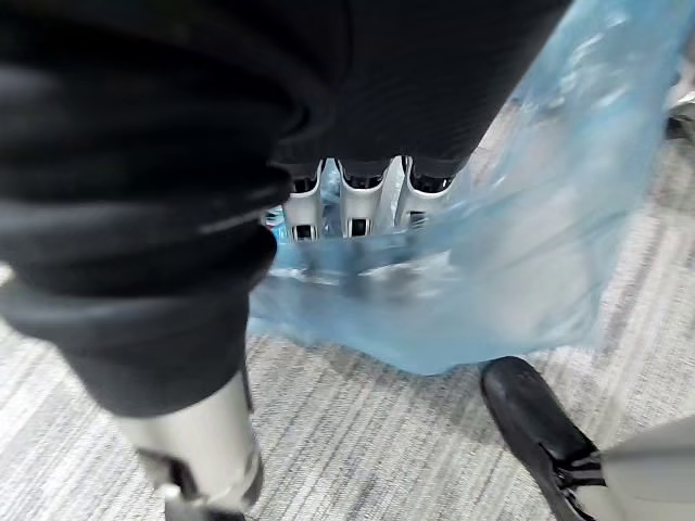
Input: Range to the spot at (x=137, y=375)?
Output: 2.7 inches
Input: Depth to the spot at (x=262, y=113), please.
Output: 2.2 inches
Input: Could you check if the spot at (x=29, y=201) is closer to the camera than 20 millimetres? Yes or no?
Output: no
